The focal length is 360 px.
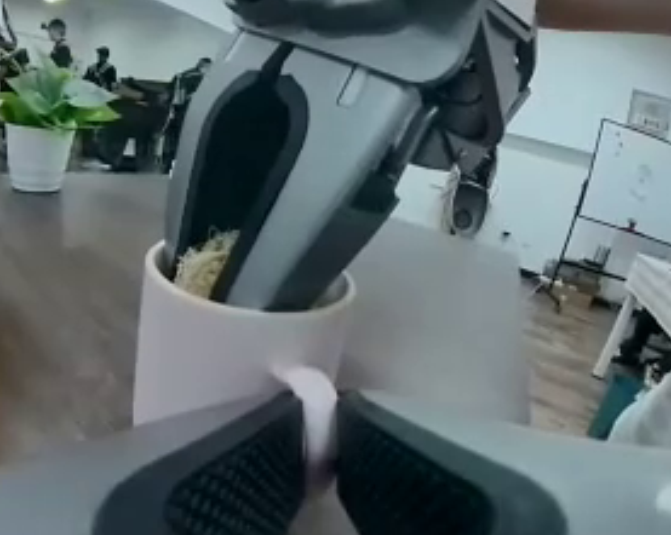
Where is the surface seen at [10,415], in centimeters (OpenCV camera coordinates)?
(-14.6, 7.4, 12.9)

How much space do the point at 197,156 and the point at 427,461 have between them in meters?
0.12

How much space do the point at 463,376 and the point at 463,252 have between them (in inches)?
18.39

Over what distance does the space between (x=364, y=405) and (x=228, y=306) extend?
50 mm

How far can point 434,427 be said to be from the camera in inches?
3.29

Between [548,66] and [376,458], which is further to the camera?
[548,66]

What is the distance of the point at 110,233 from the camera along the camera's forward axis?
365 millimetres

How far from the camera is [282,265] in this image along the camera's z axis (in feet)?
0.33

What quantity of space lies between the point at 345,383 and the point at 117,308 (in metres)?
0.17

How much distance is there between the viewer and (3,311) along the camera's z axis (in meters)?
0.19

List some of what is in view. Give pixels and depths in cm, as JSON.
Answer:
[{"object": "cup", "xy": [221, 349], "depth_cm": 11.0}]

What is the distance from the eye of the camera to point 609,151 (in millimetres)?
2934

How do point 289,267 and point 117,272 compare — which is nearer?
point 289,267

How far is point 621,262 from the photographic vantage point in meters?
3.20

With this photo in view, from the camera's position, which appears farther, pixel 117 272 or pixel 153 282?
pixel 117 272

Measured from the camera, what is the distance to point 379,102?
0.283 feet

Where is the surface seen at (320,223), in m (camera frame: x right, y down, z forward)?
(-0.004, -0.012, 0.096)

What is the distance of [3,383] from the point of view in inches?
5.59
